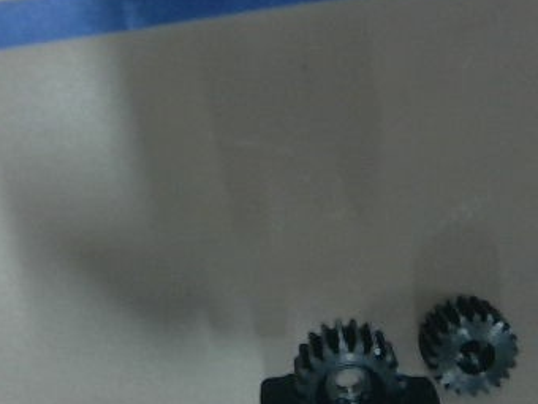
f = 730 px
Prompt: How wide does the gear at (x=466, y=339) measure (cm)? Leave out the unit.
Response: 2.1

